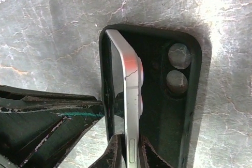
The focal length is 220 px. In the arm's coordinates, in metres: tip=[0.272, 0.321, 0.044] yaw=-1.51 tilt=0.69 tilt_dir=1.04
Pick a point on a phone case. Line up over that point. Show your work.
Phone case: at (171, 114)
Going straight down, the gripper lands at: (156, 118)
Error right in the picture ~ 0.013 m
Error up in the picture ~ 0.008 m
Picture right, in the arm's axes = (cos(yaw), sin(yaw)) = (cos(-1.51), sin(-1.51)) = (0.061, -0.998)
Picture up, in the arm's axes = (-sin(yaw), cos(yaw)) = (0.998, 0.061)
Move = error right * picture right + error up * picture up = 0.013 * (0.061, -0.998) + 0.008 * (0.998, 0.061) = (0.009, -0.012) m
Target = tip + move = (0.272, 0.321) + (0.009, -0.012) = (0.281, 0.309) m
Distance to move = sqrt(0.009**2 + (-0.012)**2) = 0.015 m
Lined up before moving (within 0.02 m)? 0.015 < 0.02, so yes
